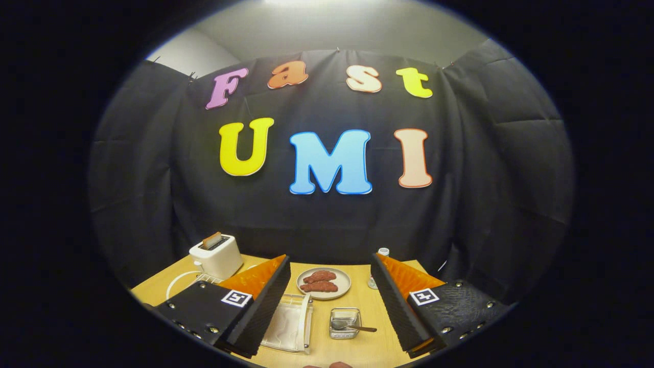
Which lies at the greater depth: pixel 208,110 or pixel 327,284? pixel 208,110
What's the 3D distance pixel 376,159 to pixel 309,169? approx. 27.4 centimeters
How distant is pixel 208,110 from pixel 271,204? approx. 74.4 centimeters
